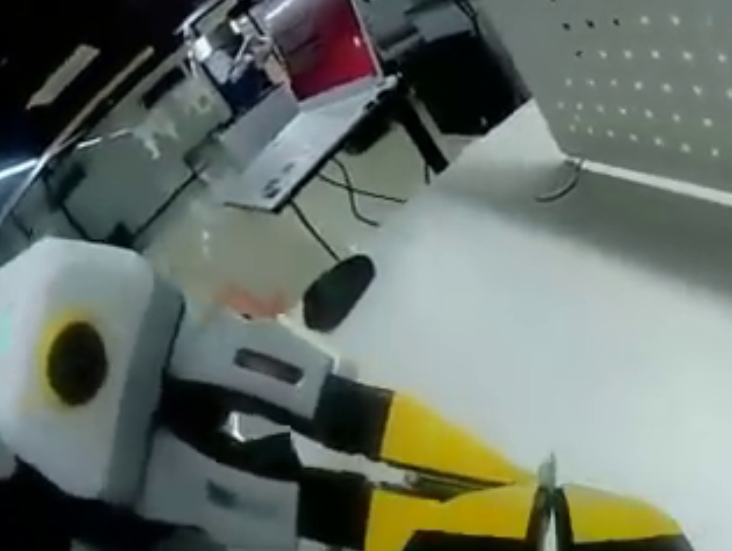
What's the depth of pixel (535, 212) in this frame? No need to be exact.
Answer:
Roughly 44 cm from the viewpoint.
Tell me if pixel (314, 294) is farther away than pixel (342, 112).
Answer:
No.
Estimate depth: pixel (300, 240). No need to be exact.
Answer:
The depth is 324 cm.
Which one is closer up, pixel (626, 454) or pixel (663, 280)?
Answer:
Looks like pixel (626, 454).
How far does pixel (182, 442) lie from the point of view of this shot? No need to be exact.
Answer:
That's 15 cm.
